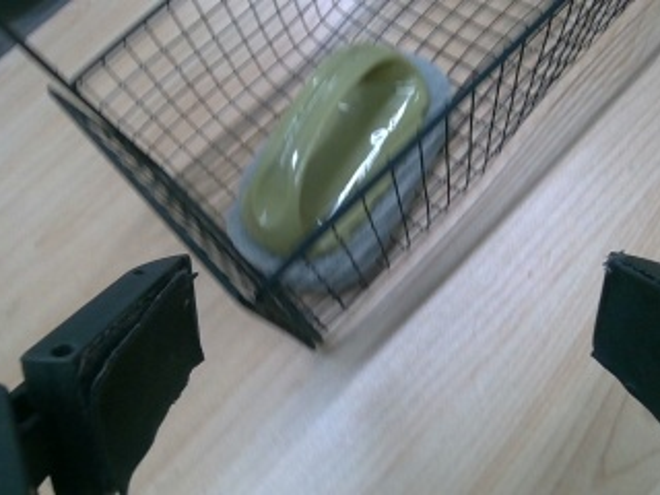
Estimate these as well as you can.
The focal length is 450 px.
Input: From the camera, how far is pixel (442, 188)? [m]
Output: 0.222 m.
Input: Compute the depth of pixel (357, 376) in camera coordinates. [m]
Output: Pixel (357, 376) sits about 0.198 m away.
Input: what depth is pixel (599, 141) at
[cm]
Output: Close to 21.1 cm.
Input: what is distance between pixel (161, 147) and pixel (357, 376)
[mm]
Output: About 187 mm.
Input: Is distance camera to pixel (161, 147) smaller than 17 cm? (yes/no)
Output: no
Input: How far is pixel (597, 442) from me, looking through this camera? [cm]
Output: 16.5 cm or so.
